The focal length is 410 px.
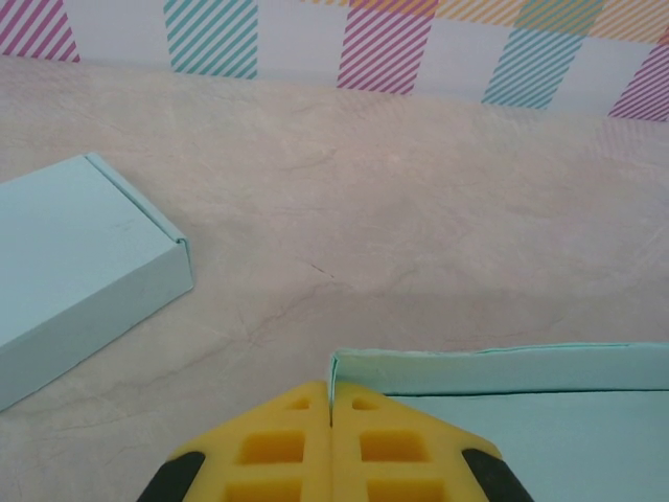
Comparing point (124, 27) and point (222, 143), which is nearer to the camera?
point (222, 143)

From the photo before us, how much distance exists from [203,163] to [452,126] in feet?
0.84

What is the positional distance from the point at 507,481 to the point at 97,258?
0.21 metres

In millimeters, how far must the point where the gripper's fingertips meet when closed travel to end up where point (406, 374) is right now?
27

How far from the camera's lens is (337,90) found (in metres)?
0.44

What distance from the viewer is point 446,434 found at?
6.8cm

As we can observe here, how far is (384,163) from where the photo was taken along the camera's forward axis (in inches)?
14.41

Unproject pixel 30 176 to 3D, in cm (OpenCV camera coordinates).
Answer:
(-17.3, -4.4, 23.6)

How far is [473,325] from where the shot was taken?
262 millimetres

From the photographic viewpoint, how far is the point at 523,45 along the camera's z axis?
44.0cm

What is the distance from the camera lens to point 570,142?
440 mm

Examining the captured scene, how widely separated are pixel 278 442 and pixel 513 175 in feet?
1.23

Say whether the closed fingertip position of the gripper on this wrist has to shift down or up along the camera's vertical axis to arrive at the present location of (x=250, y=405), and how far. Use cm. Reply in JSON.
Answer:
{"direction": "down", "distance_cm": 4.3}

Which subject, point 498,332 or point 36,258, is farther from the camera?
point 498,332

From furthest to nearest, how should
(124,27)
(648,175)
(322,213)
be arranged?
(648,175) → (124,27) → (322,213)

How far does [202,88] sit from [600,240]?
1.281ft

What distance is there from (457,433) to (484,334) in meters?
0.21

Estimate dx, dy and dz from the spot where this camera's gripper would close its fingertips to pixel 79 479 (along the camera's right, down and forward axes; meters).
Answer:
(-0.110, 0.065, 0.085)

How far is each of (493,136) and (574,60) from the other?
0.479ft

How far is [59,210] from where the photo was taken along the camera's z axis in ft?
0.73

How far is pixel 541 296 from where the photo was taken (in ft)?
0.94

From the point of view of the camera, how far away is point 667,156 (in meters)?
0.45

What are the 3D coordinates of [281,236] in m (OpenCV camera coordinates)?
(-0.033, -0.011, 0.290)

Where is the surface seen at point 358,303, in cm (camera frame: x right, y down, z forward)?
(1.9, 3.3, 26.1)

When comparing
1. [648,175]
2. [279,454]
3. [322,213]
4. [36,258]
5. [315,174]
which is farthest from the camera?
[648,175]

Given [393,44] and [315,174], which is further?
[393,44]

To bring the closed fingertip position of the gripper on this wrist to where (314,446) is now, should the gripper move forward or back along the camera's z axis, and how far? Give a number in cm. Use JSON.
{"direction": "back", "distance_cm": 2.7}
